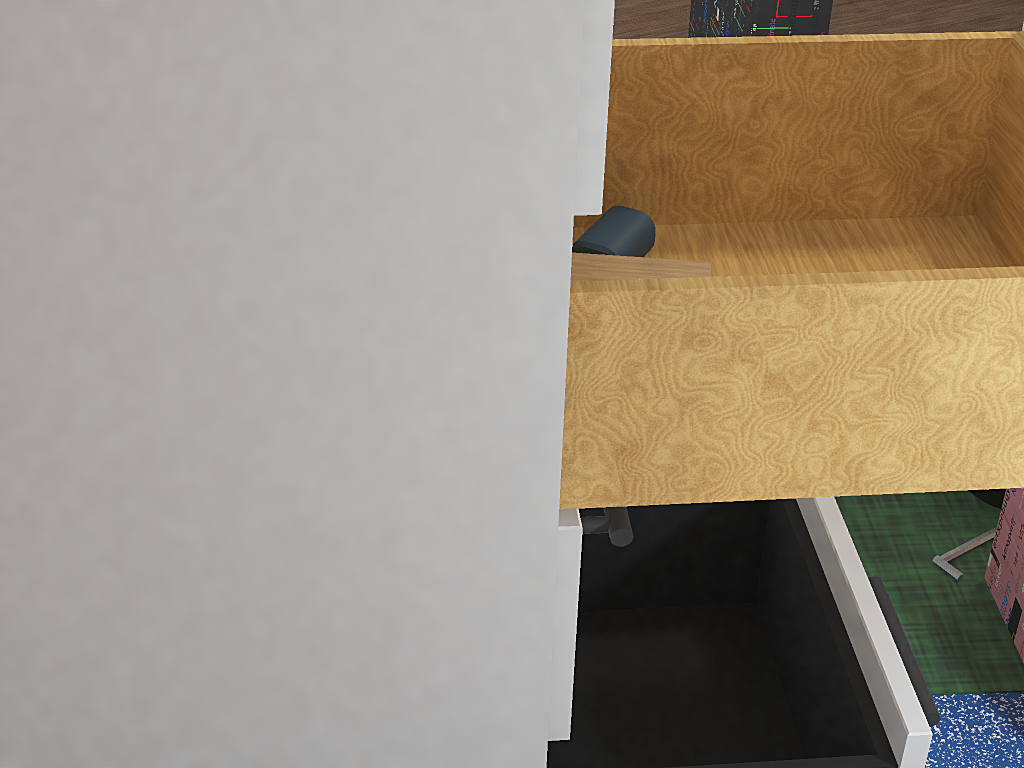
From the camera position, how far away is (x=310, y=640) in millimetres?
671

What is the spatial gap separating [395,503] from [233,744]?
0.485 ft

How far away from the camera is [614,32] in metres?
3.67

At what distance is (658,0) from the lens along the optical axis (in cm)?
383.6

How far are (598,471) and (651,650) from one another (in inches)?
13.73

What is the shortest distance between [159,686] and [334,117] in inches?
10.63

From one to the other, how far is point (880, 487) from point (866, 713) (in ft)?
0.58

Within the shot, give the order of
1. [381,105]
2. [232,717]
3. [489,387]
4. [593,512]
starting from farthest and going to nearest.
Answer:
[593,512], [232,717], [489,387], [381,105]

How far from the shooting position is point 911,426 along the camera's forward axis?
0.65 meters

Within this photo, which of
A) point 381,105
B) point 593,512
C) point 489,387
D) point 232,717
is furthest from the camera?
point 593,512

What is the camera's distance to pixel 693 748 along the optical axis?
909 mm

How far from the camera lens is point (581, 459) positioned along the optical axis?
64.5 cm

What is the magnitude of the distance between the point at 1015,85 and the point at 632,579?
367 millimetres

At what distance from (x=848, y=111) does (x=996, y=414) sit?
0.737 ft

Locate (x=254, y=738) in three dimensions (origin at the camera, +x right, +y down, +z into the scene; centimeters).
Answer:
(-11.1, 15.2, 70.0)

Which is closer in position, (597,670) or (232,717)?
(232,717)

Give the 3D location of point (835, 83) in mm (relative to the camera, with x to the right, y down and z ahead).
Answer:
(161, -149, 809)

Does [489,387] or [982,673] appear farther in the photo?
[982,673]

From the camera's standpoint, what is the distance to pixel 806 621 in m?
0.89

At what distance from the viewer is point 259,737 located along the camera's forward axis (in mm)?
700

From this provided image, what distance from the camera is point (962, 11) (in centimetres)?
382.1

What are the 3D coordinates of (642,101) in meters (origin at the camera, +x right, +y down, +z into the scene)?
(0.064, -0.139, 0.804)
